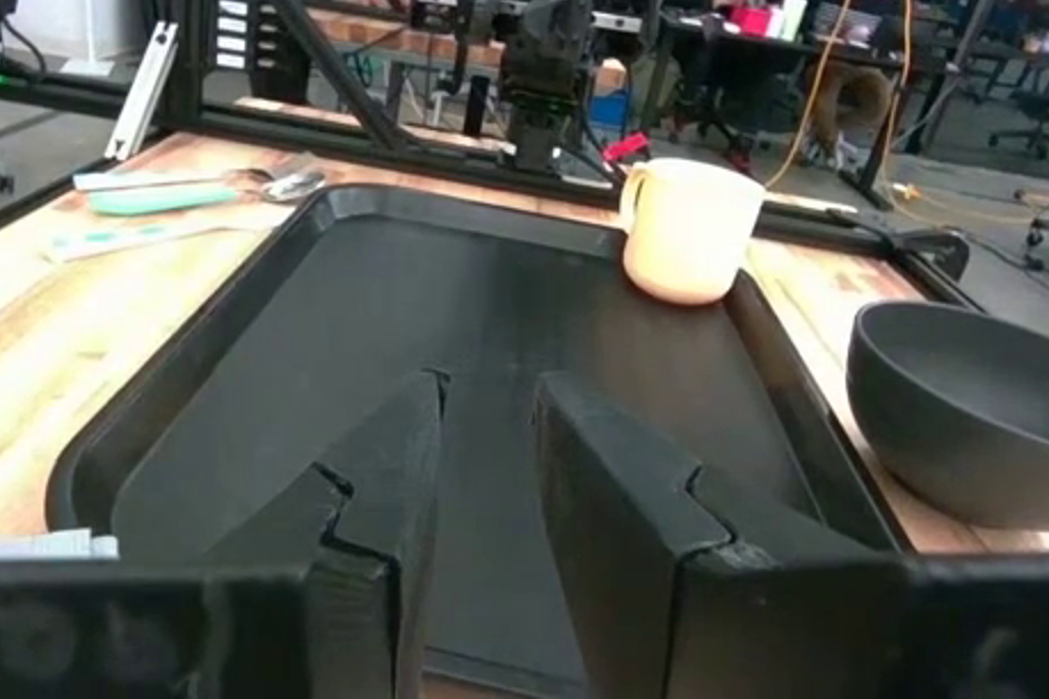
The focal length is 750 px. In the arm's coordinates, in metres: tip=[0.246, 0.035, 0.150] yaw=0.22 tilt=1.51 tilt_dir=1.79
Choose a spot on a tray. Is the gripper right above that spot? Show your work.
Tray: at (460, 336)
Going straight down, the gripper lands: below the image
Error right in the image: about 0.022 m
Error up in the image: about 0.325 m
Image right, in the arm's axes = (cos(yaw), sin(yaw)) = (cos(0.22), sin(0.22)) = (0.976, 0.218)
Image up, in the arm's axes = (-sin(yaw), cos(yaw)) = (-0.218, 0.976)
Move = error right * image right + error up * image up = 0.022 * (0.976, 0.218) + 0.325 * (-0.218, 0.976) = (-0.049, 0.322) m
Goal = tip + move = (0.246, 0.035) + (-0.049, 0.322) = (0.197, 0.357) m
Distance to move = sqrt((-0.049)^2 + 0.322^2) = 0.326 m
Lined up (within 0.02 m)? 0.326 >= 0.02, so no
